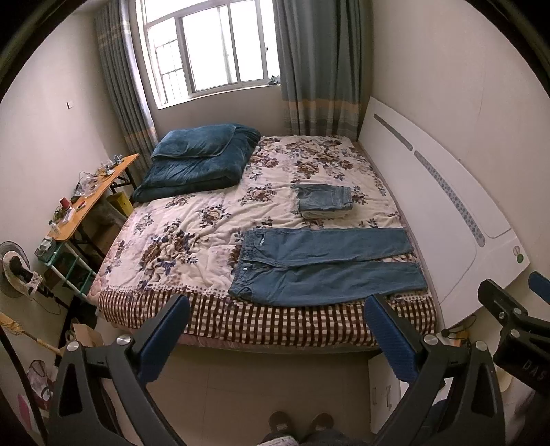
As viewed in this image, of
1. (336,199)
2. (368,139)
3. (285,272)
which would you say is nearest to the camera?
(285,272)

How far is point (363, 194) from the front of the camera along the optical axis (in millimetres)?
1173

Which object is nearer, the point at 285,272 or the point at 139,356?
the point at 139,356

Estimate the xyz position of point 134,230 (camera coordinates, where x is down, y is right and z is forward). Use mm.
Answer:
(-19, -920, 1146)

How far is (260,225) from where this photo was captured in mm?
1058

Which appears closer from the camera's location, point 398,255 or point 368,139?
point 398,255

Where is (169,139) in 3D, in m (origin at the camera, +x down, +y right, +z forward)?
(-0.778, -0.879, 1.459)

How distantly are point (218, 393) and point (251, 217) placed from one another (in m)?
1.022

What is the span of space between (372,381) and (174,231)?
1.317 m

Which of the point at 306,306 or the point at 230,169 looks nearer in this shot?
the point at 306,306

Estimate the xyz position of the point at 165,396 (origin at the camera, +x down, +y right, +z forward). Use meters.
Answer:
(0.986, -0.670, 0.848)

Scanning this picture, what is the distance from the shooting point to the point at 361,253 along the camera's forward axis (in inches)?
34.61

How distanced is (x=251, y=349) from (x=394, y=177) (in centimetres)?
127.0

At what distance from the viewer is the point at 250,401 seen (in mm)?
867

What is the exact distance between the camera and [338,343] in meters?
0.656

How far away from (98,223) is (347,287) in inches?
90.55

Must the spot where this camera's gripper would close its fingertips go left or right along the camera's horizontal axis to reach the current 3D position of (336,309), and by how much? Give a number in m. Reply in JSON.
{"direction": "right", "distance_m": 0.221}

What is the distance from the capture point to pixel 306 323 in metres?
0.690

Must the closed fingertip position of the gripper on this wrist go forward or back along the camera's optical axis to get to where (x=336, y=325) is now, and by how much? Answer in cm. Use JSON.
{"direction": "forward", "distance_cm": 54.2}

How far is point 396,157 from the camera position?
45.14 inches

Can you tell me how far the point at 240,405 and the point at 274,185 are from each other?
1.321m

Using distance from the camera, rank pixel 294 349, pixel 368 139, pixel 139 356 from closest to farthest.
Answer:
pixel 139 356 → pixel 294 349 → pixel 368 139

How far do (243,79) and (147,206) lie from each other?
1536 mm

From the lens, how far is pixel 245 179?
1.358 metres

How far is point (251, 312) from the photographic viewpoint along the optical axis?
73.4cm

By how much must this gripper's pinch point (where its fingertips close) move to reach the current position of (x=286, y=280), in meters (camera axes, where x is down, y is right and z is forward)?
(0.154, 0.041, 0.694)

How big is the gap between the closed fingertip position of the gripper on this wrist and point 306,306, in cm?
66.1
